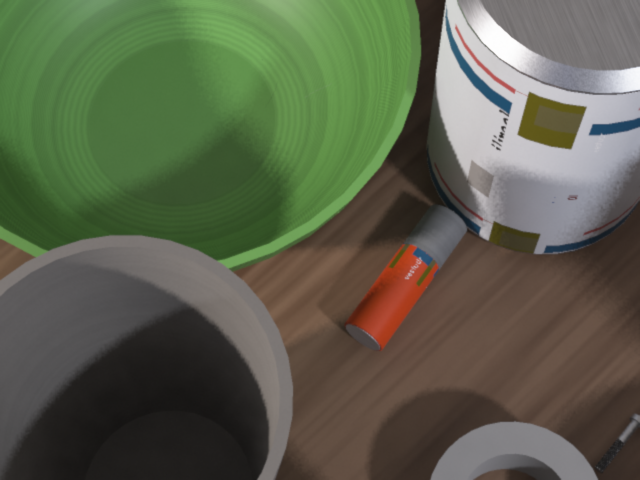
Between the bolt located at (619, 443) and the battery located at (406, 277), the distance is 82 millimeters.
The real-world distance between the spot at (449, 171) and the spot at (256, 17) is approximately 97 millimeters.
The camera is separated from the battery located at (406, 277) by 385 millimeters.
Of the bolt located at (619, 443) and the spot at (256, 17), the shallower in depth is the bolt located at (619, 443).
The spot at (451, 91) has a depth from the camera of 350 millimeters.
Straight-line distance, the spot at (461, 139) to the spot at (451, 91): 17 millimeters.
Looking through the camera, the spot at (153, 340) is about 337 millimeters away.
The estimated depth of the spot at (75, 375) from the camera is 338 millimeters.
